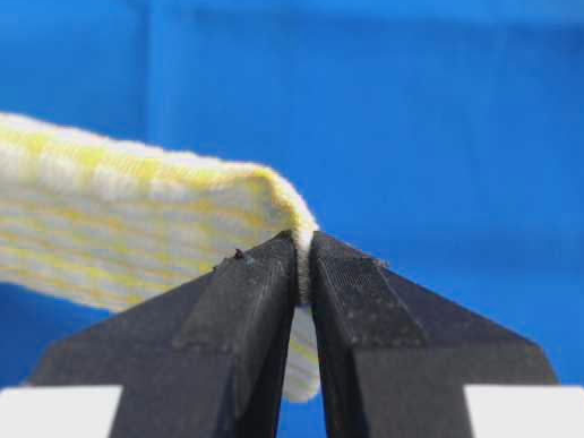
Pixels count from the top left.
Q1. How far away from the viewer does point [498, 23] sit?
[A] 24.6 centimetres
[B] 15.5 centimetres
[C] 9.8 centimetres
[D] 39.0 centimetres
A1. D

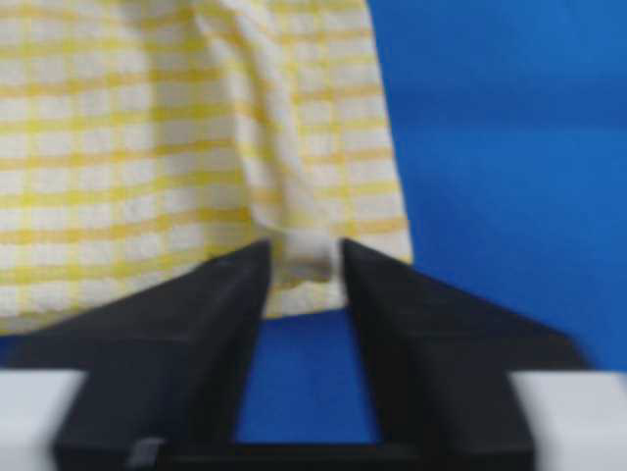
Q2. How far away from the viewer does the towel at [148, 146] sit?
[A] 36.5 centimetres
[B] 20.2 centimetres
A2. B

